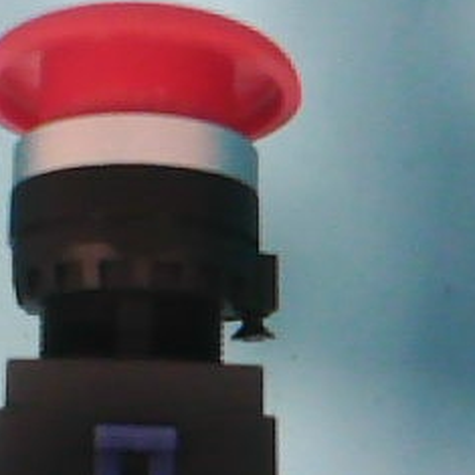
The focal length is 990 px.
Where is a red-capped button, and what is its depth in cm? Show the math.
Pixel: (93, 59)
Edges: (136, 111), (139, 2)
Size in the image = sqrt((139 - 136)**2 + (111 - 2)**2) = 109 px
Real size ~ 1.1 cm
Depth = focal length * real size / size in the image = 990 * 1.1 / 109 = 10.0 cm
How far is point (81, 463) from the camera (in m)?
0.100
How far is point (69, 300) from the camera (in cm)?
11.0
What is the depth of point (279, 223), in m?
0.211
